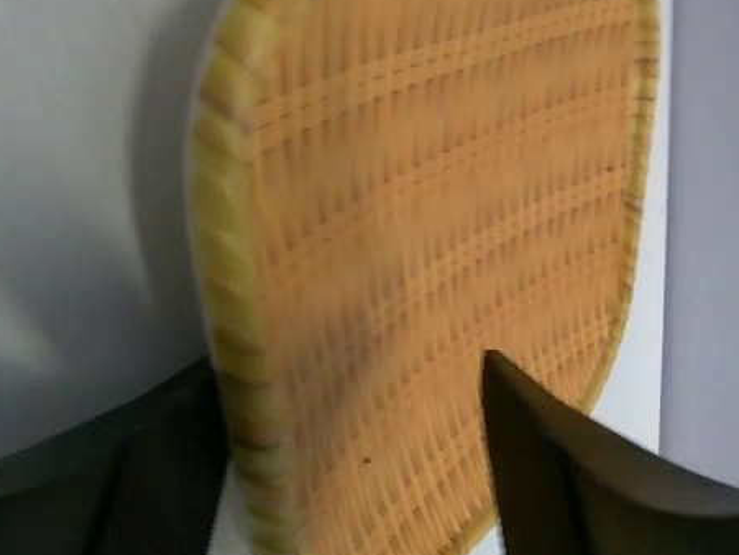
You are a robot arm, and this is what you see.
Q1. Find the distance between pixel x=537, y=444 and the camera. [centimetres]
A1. The camera is 9.2 centimetres from pixel x=537, y=444.

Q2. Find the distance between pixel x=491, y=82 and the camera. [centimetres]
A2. The camera is 17.3 centimetres from pixel x=491, y=82.

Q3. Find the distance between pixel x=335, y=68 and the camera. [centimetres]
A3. The camera is 12.9 centimetres from pixel x=335, y=68.

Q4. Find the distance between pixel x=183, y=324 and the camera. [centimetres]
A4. The camera is 13.3 centimetres from pixel x=183, y=324.

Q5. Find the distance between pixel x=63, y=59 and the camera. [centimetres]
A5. The camera is 10.1 centimetres from pixel x=63, y=59.

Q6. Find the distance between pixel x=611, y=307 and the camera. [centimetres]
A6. The camera is 26.0 centimetres from pixel x=611, y=307.

